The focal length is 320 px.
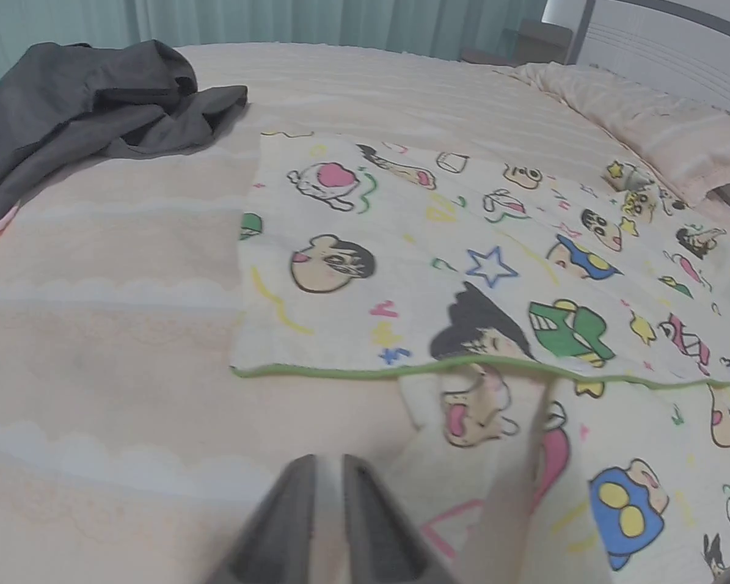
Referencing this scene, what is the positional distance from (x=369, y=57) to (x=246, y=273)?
84.5 cm

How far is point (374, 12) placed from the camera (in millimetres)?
1039

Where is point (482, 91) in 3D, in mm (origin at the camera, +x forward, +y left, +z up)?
(585, -254, 416)

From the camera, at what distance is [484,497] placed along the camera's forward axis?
8.9 cm

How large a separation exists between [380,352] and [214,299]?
7.6 cm

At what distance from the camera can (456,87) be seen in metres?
0.562

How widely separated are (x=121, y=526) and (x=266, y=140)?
0.249 m

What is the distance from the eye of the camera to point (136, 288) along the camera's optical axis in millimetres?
128

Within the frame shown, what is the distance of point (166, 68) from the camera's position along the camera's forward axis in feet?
0.820

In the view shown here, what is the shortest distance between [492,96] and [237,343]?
26.84 inches

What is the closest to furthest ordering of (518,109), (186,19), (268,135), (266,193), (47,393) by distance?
(47,393), (266,193), (268,135), (518,109), (186,19)

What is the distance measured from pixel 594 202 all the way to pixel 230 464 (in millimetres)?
338

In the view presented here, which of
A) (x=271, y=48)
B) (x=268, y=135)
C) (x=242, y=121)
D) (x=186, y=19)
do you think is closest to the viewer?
(x=268, y=135)

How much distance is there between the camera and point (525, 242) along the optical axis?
0.194 m

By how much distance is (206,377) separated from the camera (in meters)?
0.108

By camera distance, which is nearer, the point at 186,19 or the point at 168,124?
the point at 168,124

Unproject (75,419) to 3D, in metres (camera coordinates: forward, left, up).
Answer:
(0.084, 0.107, -0.048)

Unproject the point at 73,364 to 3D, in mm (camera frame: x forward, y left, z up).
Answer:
(97, 120, -30)

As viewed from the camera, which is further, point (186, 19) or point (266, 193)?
point (186, 19)

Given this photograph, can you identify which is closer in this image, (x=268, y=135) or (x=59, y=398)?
(x=59, y=398)

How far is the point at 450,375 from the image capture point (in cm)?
11.5

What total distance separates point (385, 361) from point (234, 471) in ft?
0.209

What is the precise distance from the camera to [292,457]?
0.312ft
